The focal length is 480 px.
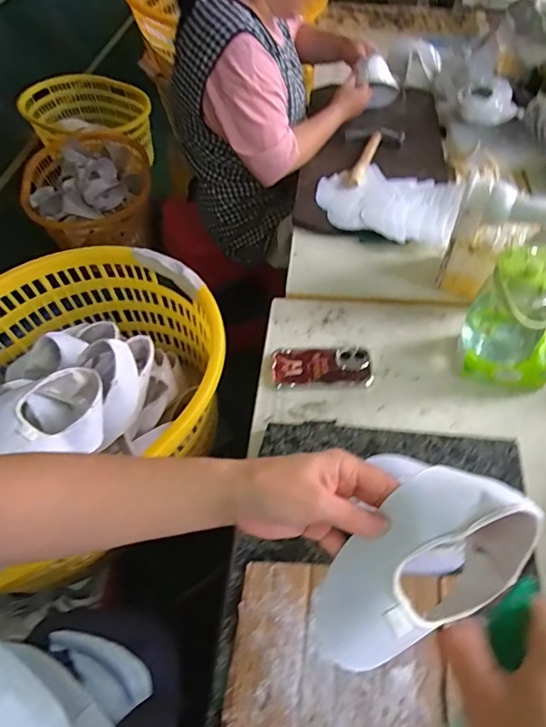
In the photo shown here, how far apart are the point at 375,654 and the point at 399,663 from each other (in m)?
0.199

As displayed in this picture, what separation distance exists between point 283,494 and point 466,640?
0.143 meters

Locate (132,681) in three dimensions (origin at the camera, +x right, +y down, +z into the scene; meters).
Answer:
(-0.122, 0.281, 0.434)

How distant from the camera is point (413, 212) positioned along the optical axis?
980 millimetres

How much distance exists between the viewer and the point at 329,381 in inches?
30.54

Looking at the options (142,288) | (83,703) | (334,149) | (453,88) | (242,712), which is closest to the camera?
(83,703)

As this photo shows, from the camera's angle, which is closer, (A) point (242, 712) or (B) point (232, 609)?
(A) point (242, 712)

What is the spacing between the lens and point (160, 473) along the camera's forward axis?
36.0 cm

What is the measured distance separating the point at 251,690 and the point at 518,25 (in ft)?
5.470

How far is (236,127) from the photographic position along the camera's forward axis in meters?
1.032

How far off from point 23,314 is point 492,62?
4.359 ft

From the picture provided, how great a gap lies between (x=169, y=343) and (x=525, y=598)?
899 millimetres

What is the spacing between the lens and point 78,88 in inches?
93.38

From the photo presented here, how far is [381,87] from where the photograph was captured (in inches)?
45.55

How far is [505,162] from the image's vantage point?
3.594 feet

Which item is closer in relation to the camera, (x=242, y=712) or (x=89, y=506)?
(x=89, y=506)

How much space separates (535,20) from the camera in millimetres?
1259

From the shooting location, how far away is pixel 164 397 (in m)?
0.875

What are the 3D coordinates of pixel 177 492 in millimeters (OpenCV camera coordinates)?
(-67, 93, 349)

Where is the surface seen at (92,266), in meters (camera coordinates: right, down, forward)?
(-0.334, -0.181, 0.938)

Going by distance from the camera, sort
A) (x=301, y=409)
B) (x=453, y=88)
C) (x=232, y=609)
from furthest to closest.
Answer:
(x=453, y=88) → (x=301, y=409) → (x=232, y=609)

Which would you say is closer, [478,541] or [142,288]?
[478,541]

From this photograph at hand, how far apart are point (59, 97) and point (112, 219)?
0.939m
